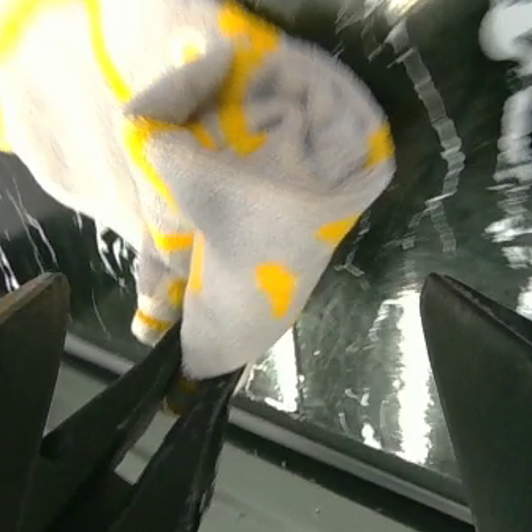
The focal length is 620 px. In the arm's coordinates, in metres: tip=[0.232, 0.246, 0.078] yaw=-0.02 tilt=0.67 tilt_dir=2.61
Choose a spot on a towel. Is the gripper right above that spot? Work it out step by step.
Towel: at (209, 138)
Going straight down, the gripper lands at: (285, 250)
Offset right in the image ≈ -0.029 m
Offset up in the image ≈ 0.021 m
Image right, in the arm's axes = (cos(yaw), sin(yaw)) = (cos(-0.02), sin(-0.02)) = (1.000, -0.020)
Image up, in the arm's axes = (-sin(yaw), cos(yaw)) = (0.020, 1.000)
Move = offset right × image right + offset up × image up = -0.029 × (1.000, -0.020) + 0.021 × (0.020, 1.000) = (-0.029, 0.022) m
Goal = tip + move = (0.232, 0.246) + (-0.029, 0.022) = (0.203, 0.268) m
Distance to move = √((-0.029)² + 0.022²) = 0.036 m
Lined up (within 0.02 m)? 0.036 ≥ 0.02, so no
